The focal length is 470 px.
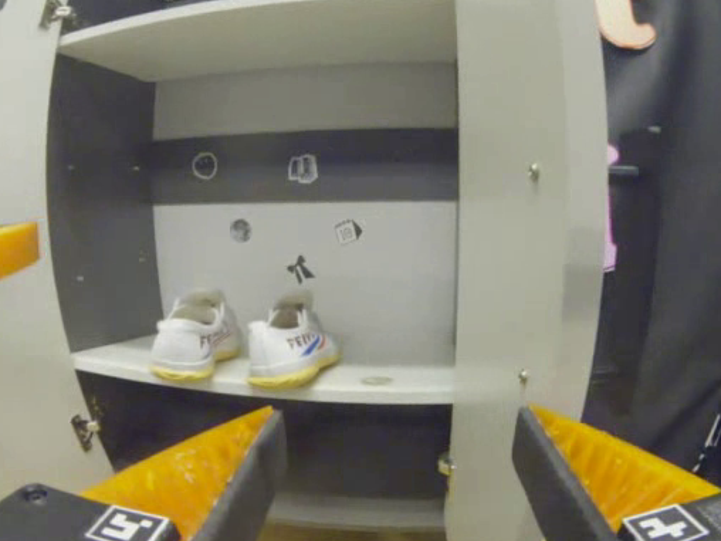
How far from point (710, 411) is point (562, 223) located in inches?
47.49

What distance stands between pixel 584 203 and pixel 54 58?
58.4cm

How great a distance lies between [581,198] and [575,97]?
0.038m

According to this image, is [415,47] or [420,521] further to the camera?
[415,47]

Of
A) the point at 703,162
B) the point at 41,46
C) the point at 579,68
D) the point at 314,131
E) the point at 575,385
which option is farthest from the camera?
the point at 703,162

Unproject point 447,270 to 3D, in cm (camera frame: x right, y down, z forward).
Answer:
(13.2, 0.1, 68.0)

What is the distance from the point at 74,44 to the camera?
0.406 metres

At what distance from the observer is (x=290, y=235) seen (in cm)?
69.8

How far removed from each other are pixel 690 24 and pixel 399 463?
4.025 ft

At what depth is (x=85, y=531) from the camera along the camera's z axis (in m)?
0.065

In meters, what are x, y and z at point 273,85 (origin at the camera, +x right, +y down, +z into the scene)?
(-0.142, -0.325, 0.652)

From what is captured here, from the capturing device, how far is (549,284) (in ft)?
0.511

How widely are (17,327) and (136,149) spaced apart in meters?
0.381

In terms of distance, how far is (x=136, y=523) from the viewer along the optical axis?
0.239 ft

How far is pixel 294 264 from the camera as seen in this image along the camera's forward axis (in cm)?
70.7

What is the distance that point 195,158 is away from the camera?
0.689 meters

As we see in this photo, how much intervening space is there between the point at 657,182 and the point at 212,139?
902 mm

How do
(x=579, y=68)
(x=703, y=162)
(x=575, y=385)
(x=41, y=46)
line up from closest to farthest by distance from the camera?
(x=579, y=68) → (x=575, y=385) → (x=41, y=46) → (x=703, y=162)

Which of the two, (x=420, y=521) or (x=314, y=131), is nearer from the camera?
(x=420, y=521)

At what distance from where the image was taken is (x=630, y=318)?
0.883 m

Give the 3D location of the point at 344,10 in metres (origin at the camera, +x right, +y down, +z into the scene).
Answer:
(-0.022, -0.302, 0.399)

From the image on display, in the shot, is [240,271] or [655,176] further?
[655,176]

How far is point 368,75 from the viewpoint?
0.633 metres
